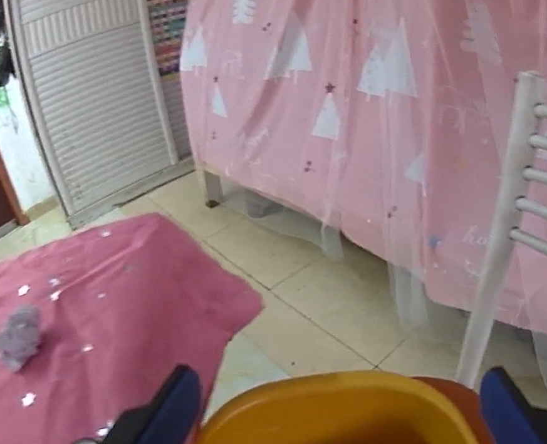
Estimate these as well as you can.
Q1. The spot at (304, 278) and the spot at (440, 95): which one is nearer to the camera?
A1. the spot at (440, 95)

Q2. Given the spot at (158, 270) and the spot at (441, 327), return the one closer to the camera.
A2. the spot at (158, 270)

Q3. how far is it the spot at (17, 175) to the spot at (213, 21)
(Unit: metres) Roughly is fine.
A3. about 1.81 meters

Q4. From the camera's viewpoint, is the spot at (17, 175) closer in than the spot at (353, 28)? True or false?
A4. false

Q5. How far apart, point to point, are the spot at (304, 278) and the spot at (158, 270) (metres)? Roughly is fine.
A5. about 1.14 meters

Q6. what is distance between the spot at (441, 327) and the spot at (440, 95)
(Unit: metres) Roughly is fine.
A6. about 0.64 meters

